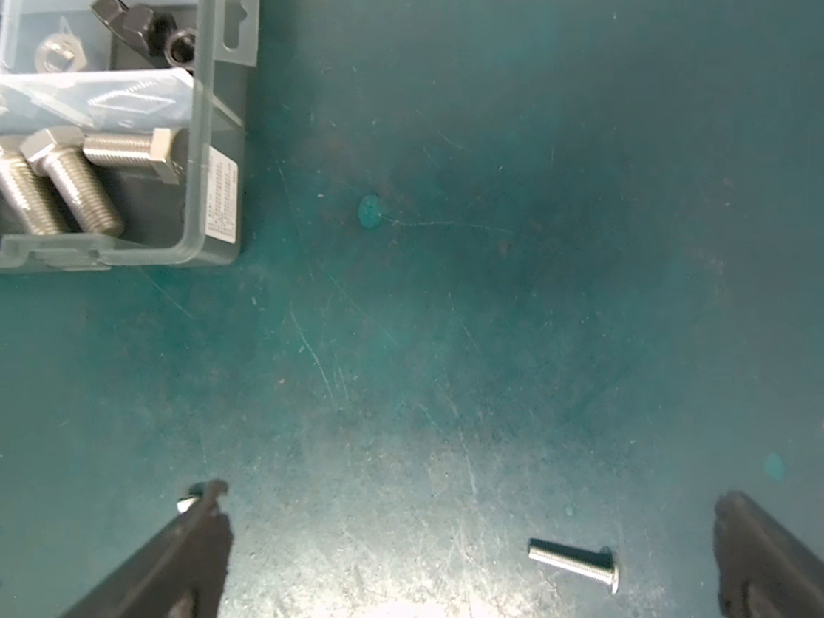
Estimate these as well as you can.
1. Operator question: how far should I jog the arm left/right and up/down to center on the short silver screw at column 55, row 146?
183mm left, 22mm up
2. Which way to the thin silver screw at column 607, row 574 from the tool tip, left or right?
right
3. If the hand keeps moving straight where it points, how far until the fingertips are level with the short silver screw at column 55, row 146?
about 158mm
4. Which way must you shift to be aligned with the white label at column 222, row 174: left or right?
left
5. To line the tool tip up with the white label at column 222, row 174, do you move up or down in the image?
up
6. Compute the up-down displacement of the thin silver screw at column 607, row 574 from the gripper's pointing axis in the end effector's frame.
126mm down
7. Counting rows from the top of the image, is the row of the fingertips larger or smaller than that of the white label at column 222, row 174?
larger
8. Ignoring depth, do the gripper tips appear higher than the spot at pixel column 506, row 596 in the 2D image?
yes
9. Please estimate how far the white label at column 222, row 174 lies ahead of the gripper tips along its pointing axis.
about 145mm
